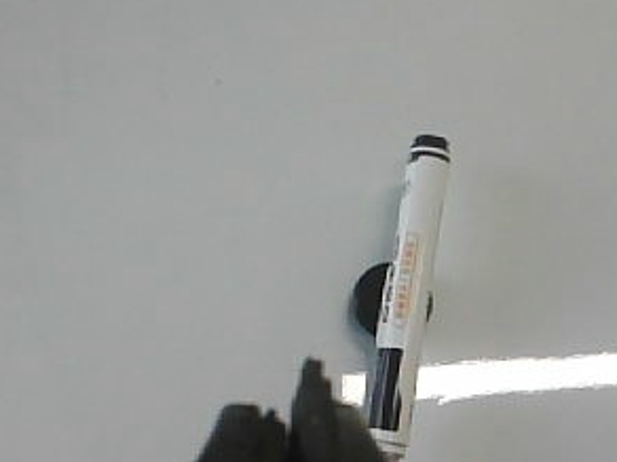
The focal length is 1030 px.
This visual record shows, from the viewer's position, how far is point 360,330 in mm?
382

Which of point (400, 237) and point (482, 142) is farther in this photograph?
point (482, 142)

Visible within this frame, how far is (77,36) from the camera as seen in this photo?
0.41 m

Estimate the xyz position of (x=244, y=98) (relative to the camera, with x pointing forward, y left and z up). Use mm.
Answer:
(403, 25, 52)

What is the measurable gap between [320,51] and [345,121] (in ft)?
0.10

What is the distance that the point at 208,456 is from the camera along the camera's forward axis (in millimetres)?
111

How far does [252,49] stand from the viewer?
408 mm

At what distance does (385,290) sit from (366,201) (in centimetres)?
4.0

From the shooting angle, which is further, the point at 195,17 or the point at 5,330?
the point at 195,17

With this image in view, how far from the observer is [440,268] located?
1.278 ft

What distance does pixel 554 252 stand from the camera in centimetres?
39.2

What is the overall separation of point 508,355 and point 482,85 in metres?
0.11

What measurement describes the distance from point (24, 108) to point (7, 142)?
0.59 inches

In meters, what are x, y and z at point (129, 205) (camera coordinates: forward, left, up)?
(0.391, 0.068, 0.010)

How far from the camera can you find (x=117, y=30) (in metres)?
0.41

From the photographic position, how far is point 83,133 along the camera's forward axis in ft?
1.30

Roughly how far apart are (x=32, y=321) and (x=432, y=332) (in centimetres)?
14.7

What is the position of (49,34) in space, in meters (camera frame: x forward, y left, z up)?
(0.408, 0.102, 0.077)

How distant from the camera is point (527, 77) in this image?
40.9 cm

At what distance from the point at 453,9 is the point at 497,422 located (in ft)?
0.54
